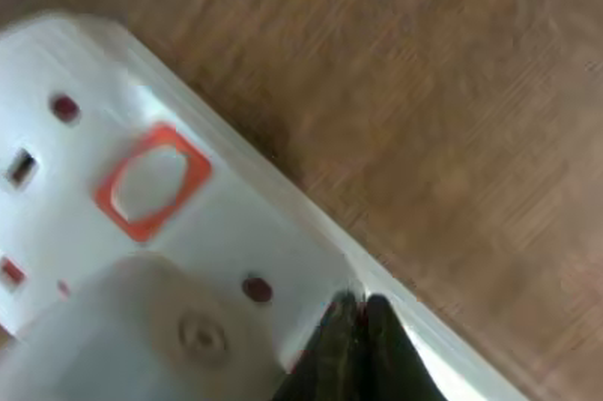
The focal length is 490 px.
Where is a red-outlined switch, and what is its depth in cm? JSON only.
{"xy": [163, 137], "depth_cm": 10.0}
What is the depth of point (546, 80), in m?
0.109
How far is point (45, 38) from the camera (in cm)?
10.2
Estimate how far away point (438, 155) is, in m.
0.115
